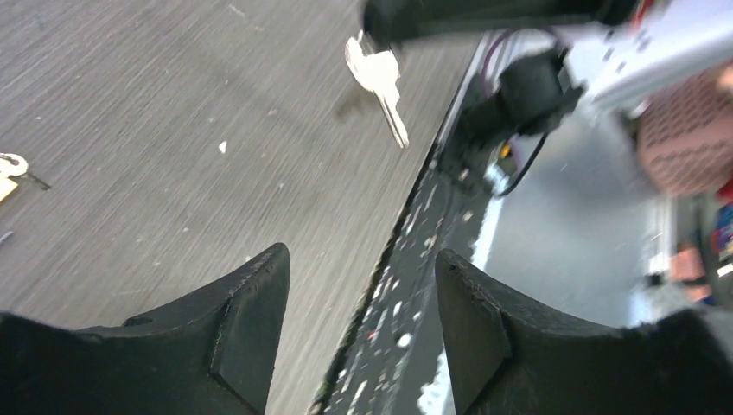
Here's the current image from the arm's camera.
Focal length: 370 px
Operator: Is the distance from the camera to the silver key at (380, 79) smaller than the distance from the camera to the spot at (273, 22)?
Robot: Yes
